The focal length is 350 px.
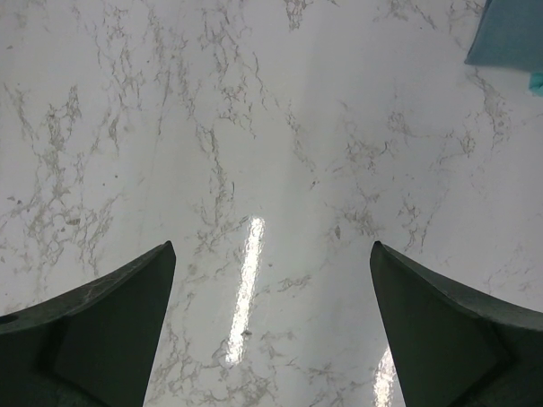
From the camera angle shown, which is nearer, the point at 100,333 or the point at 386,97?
the point at 100,333

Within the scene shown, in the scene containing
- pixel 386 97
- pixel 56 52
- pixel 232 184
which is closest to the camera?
pixel 386 97

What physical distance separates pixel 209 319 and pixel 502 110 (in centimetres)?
36.3

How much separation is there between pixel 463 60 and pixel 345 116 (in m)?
0.12

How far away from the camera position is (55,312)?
0.08 meters

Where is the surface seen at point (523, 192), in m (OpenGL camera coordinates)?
(0.222, 0.010, -0.303)

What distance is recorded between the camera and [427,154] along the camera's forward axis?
33.0cm

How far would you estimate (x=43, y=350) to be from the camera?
0.07 meters

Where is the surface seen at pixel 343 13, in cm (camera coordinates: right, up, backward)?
(7.5, 19.7, -36.2)

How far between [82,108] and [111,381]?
0.47 metres

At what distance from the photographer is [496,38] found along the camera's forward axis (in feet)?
0.93

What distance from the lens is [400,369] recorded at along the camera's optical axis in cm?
11.5

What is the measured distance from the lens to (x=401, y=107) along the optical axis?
340 mm

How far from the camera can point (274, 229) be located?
0.38 meters

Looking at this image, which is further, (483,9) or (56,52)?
(56,52)

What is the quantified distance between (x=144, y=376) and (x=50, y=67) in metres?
0.53

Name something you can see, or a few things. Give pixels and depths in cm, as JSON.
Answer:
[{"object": "slate-blue cloth", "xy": [520, 30], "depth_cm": 27.0}]

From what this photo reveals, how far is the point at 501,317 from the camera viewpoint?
7.3cm
